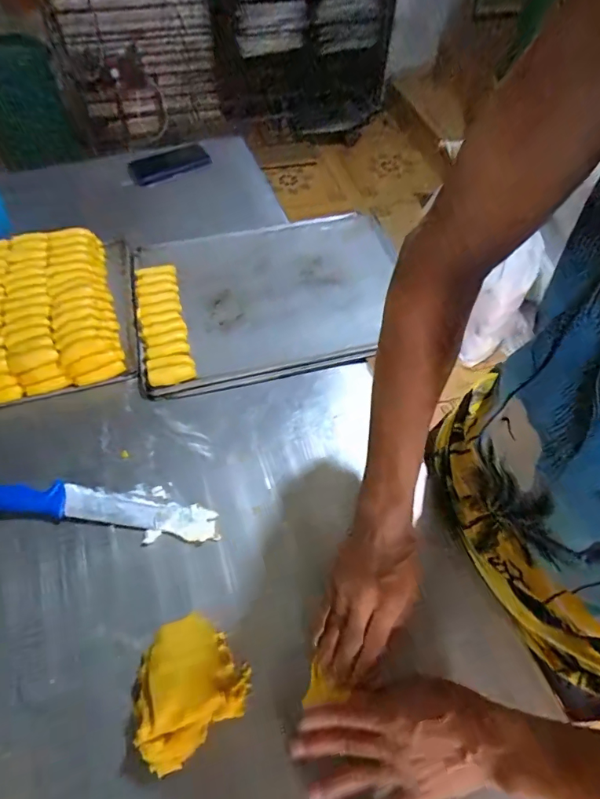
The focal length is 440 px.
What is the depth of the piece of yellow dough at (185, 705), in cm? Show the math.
Endpoints: (141, 758), (249, 665)
Actual size ≈ 13.8 cm
Size in pixels = sqrt((249 - 141)^2 + (758 - 665)^2) = 143 px
Distance from the camera = focal length * actual size / size in pixels = 440 * 13.8 / 143 = 42.5 cm
